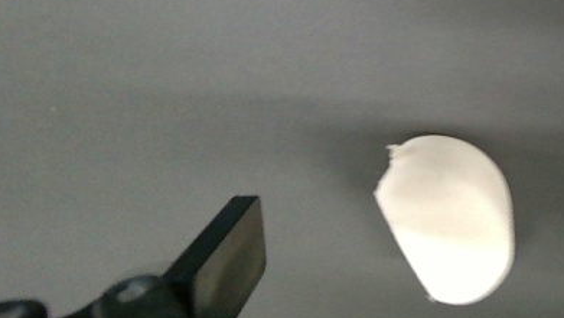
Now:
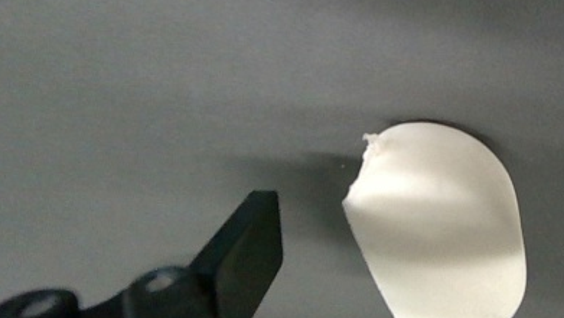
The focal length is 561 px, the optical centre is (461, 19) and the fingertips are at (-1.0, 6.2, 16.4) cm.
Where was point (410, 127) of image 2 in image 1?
[427, 139]
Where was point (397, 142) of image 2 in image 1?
[416, 150]
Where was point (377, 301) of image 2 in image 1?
[403, 263]
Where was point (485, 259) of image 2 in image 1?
[486, 235]
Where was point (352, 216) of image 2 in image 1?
[381, 202]
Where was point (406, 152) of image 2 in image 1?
[423, 158]
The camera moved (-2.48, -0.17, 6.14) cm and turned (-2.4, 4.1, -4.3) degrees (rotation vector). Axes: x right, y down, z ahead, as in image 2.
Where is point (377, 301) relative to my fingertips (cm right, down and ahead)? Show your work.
Match in image 1: (403, 263)
Lens distortion: small
With the camera's turn undone = (403, 263) rotated by (2.4, -4.1, 4.3) degrees = (346, 232)
Disparity in y = 232 - 301 = -69 px
Pixels from centre = 232 - 19 = 213 px
Depth = (focal length * move down - pixels from centre * move ahead) / disparity = (561 * (-0.17) - 213 * 6.14) / (-69) = (-95.37 - 1307.82) / (-69) = -1403.19 / (-69) = 20.3 cm
Right of the camera = (x - centre x) * depth / focal length = (377 - 461) * 20.3 / 561 = -3.0 cm
Down from the camera = (y - centre y) * depth / focal length = (301 - 19) * 20.3 / 561 = 10.2 cm
From the fingertips = (right, down, depth) - fingertips = (-3.0, 10.2, 20.3) - (-1.0, 6.2, 16.4) = (-2.0, 4.0, 3.9) cm
Between the fingers? no
